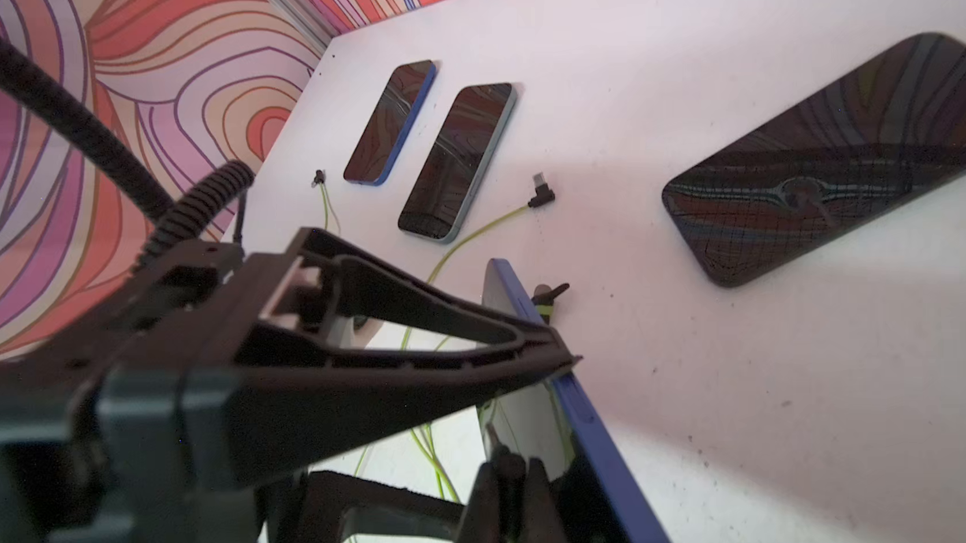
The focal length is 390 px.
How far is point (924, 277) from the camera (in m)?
0.169
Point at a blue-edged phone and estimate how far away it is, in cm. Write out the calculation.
Pixel: (386, 133)
Endpoints: (361, 183), (420, 61)
Apparent size = √((420 − 361)² + (183 − 61)²) = 136 px
Real size ≈ 15.0 cm
Distance from the camera = focal length × real size ÷ apparent size = 390 × 15.0 ÷ 136 = 43.0 cm
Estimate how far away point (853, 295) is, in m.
0.179
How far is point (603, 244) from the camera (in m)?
0.252
